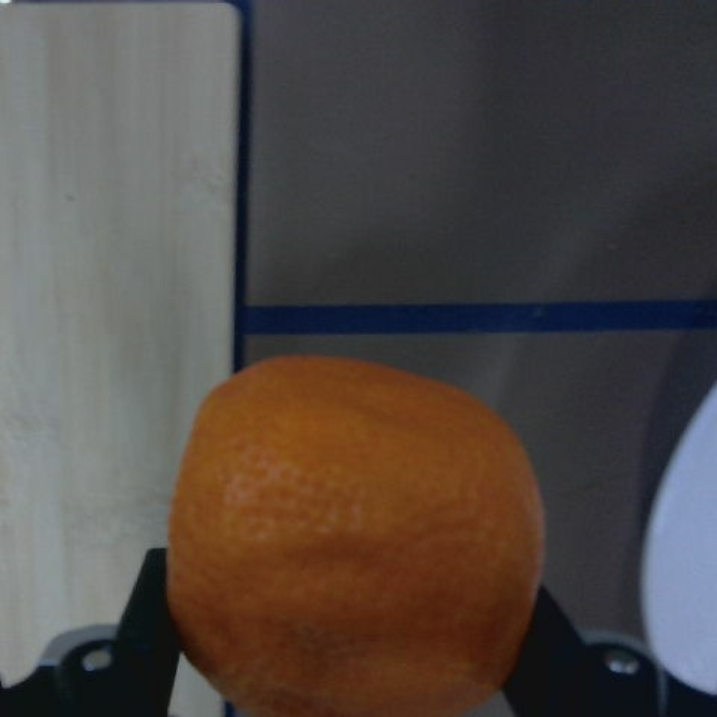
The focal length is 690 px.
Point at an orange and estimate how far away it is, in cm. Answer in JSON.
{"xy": [354, 556], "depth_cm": 12.4}
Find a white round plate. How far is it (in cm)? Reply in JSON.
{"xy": [692, 545], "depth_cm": 23.9}
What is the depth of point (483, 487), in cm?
12.9
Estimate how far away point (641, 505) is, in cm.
24.2
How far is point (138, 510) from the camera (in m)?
0.241
